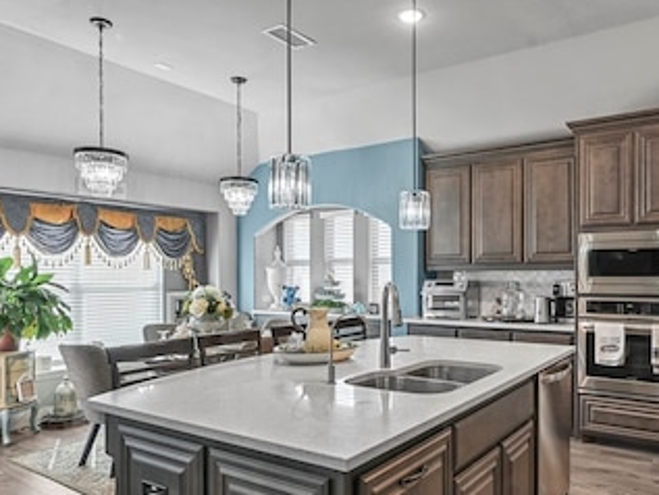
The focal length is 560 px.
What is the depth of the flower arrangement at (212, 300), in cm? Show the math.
Endpoints: (183, 307), (234, 307)
Physical size ≈ 38.9 cm
Size in the image = 234 - 183 = 51 px
Depth = focal length · physical size / size in the image = 560 · 38.9 / 51 = 427.1 cm
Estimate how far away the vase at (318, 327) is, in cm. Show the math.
Endpoints: (320, 307), (317, 353)
Physical size ≈ 22.5 cm
Size in the image = √((320 - 317)² + (353 - 307)²) = 46 px
Depth = focal length · physical size / size in the image = 560 · 22.5 / 46 = 273.9 cm
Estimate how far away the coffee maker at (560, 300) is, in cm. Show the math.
Endpoints: (561, 280), (563, 322)
Physical size ≈ 38.6 cm
Size in the image = √((563 - 561)² + (322 - 280)²) = 42 px
Depth = focal length · physical size / size in the image = 560 · 38.6 / 42 = 514.7 cm
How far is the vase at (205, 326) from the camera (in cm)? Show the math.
Endpoints: (187, 326), (229, 322)
Physical size ≈ 33.6 cm
Size in the image = √((229 - 187)² + (326 - 322)²) = 42 px
Depth = focal length · physical size / size in the image = 560 · 33.6 / 42 = 448.0 cm
